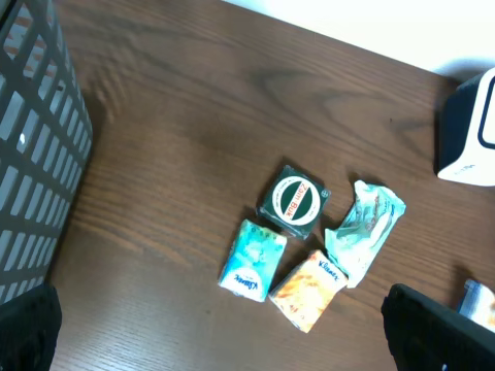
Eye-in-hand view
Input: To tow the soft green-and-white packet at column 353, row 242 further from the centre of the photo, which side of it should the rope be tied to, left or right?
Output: Right
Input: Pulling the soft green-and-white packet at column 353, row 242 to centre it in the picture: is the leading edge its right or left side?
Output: Left
